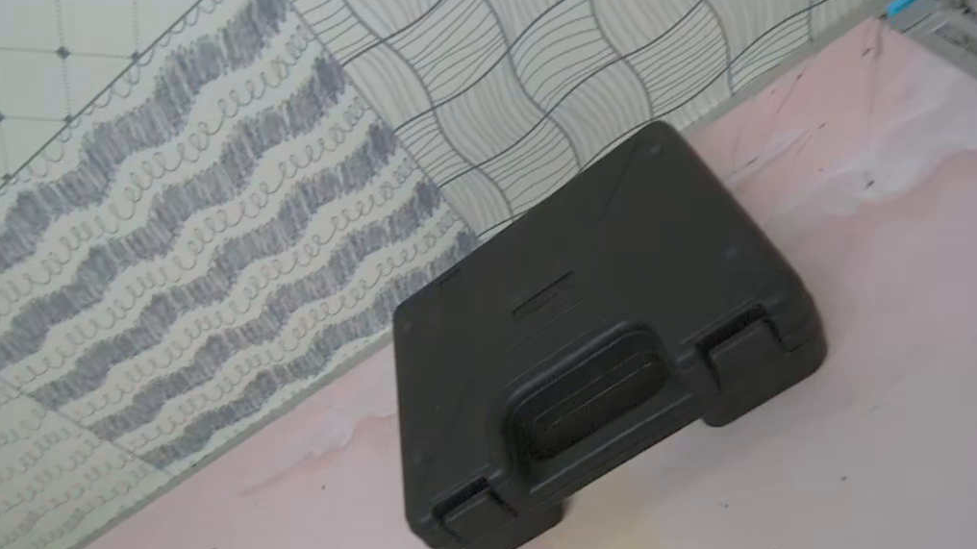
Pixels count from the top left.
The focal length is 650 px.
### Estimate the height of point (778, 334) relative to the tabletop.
It's 1.7 inches up.

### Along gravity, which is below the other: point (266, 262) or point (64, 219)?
Point (266, 262) is lower.

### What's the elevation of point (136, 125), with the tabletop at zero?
Its height is 9.4 inches.

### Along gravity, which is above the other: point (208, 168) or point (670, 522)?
Point (208, 168) is higher.

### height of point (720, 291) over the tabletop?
It's 2.6 inches up.

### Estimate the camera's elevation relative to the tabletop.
It's 11.7 inches up.

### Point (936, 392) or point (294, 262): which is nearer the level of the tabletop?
Point (936, 392) is lower.

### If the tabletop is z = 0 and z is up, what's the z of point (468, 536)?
It's 1.5 inches up.

